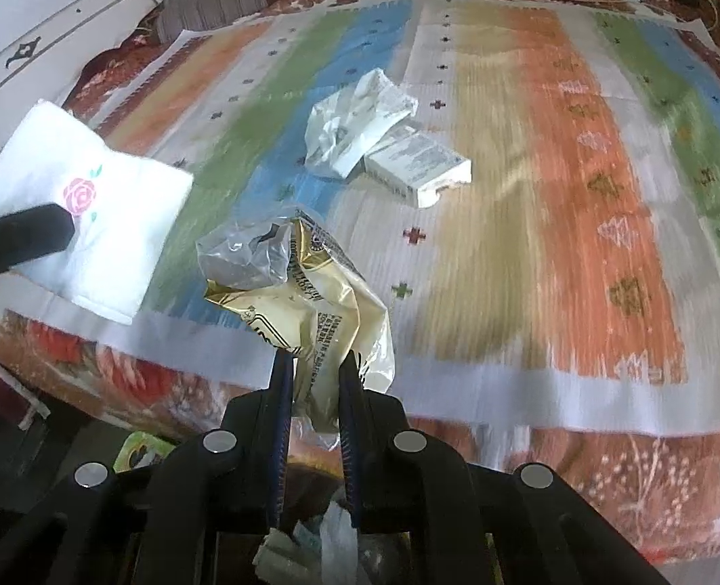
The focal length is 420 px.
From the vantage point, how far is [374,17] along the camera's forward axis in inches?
28.24

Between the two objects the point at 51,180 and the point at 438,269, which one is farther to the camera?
the point at 438,269

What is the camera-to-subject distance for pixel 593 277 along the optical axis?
303mm

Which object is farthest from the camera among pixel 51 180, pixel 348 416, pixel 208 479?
pixel 51 180

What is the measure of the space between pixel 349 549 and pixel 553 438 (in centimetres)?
27.6

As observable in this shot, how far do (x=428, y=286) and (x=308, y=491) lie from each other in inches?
9.84

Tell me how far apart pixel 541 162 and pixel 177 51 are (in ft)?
3.099

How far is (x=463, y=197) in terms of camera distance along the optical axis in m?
0.379

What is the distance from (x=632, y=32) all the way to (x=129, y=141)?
97.6 cm

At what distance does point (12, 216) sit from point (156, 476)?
0.109 m

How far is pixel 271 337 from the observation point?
0.117m

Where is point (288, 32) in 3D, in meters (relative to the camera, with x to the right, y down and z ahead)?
(-0.142, -0.558, 0.760)

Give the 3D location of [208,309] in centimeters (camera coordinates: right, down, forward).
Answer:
(-13.1, 1.6, 34.6)

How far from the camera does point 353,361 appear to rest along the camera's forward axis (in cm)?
11.5

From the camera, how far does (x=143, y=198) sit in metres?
0.131

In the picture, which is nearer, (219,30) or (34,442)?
(34,442)

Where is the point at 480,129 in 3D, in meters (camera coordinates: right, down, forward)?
(0.143, -0.184, 0.440)

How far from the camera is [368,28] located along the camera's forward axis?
2.260ft

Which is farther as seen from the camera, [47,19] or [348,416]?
[47,19]

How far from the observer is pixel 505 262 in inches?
12.83

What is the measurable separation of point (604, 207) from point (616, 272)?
7.9 centimetres

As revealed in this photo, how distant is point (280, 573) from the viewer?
40.4 cm

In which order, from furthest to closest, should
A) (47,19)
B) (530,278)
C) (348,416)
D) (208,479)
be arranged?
(47,19)
(530,278)
(348,416)
(208,479)
